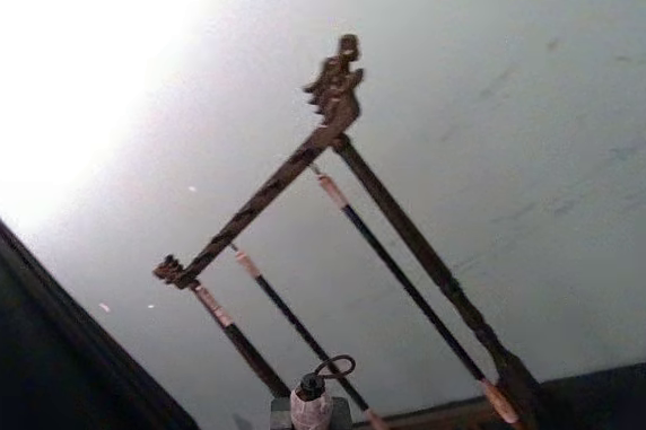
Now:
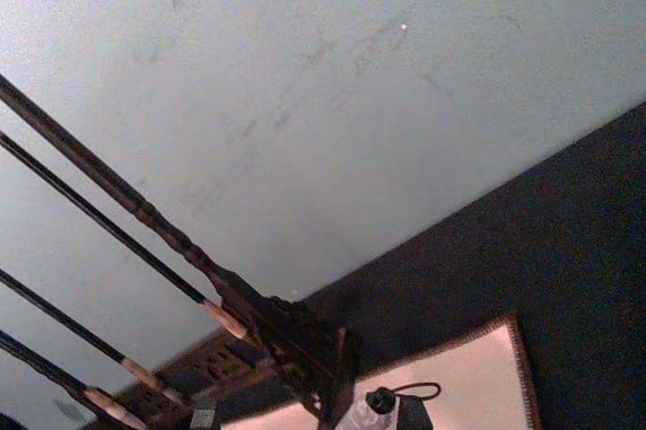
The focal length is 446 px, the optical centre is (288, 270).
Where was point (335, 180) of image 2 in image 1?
[609, 273]
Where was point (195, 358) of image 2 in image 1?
[441, 426]
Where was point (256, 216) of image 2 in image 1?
[502, 292]
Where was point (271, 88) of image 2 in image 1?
[561, 176]
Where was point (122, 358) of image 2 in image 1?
[366, 407]
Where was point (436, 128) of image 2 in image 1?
out of view
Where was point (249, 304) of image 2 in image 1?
[529, 392]
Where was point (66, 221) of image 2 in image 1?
[306, 263]
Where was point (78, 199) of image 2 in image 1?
[393, 265]
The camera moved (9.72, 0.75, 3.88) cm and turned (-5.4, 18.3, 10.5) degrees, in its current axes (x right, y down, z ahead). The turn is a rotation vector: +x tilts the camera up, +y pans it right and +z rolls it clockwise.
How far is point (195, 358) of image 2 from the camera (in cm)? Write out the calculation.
Same point in image 1: (441, 426)
Lens distortion: small
Without the rotation = (441, 426) rotated by (5.4, -18.3, -10.5) degrees = (311, 357)
Disparity in x = 311 - 195 = 116 px
Pixels from centre = 311 - 288 = 23 px
Depth = (focal length * move right - pixels from centre * move ahead) / disparity = (446 * 9.72 - 23 * 3.88) / 116 = (4335.12 - 89.24) / 116 = 4245.88 / 116 = 36.6 cm
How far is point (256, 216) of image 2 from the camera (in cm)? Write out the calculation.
Same point in image 1: (502, 292)
Lens distortion: small
Without the rotation = (502, 292) rotated by (5.4, -18.3, -10.5) degrees = (343, 226)
Disparity in x = 343 - 256 = 87 px
Pixels from centre = 343 - 288 = 55 px
Depth = (focal length * move right - pixels from centre * move ahead) / disparity = (446 * 9.72 - 55 * 3.88) / 87 = (4335.12 - 213.4) / 87 = 4121.72 / 87 = 47.4 cm
